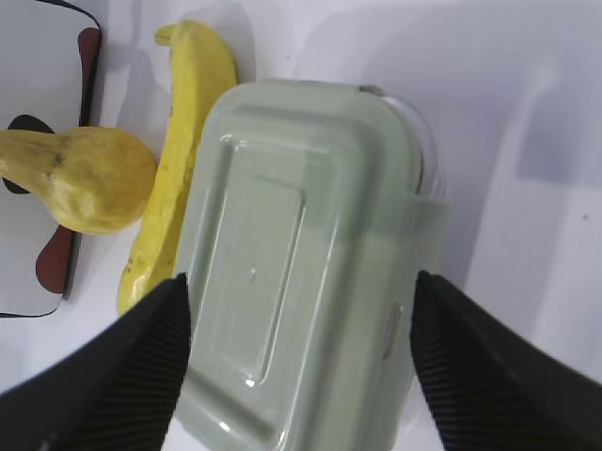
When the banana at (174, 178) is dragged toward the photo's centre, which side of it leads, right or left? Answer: Right.
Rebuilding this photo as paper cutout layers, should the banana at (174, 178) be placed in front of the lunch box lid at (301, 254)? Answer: No.
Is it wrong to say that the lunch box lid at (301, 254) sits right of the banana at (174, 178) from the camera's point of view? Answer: No.
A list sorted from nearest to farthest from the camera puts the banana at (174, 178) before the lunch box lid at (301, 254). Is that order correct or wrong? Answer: Wrong.
